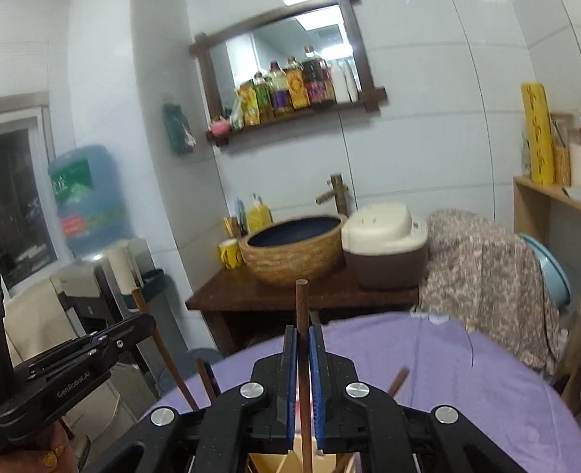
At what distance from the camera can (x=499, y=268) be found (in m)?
0.612

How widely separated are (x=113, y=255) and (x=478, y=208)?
1.363 m

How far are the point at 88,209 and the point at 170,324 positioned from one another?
22.55 inches

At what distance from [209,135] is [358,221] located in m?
0.808

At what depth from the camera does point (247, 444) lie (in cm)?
6.0

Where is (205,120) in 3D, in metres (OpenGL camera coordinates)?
(-0.393, 0.540, -1.221)

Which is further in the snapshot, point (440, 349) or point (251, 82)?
point (251, 82)

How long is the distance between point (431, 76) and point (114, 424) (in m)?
2.017

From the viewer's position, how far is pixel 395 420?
2.38 inches

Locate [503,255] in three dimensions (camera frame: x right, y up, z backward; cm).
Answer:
(55.5, -3.6, -60.4)

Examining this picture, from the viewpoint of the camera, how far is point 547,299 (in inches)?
22.89

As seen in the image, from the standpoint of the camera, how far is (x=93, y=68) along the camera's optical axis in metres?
0.852

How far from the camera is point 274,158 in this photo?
3.922 ft

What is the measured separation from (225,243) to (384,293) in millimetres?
742

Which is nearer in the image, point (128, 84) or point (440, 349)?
point (440, 349)

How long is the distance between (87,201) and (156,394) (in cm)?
77.2

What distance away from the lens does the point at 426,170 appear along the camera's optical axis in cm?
102.1

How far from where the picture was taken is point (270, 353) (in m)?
0.579

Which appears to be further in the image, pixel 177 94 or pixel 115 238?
pixel 177 94

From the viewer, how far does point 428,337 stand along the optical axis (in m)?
0.487

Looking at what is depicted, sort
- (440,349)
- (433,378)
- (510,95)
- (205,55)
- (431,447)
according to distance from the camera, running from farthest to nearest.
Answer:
1. (205,55)
2. (510,95)
3. (440,349)
4. (433,378)
5. (431,447)

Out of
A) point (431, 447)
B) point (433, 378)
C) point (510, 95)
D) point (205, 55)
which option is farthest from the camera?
point (205, 55)

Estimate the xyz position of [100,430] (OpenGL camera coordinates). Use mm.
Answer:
(-875, -841, -864)
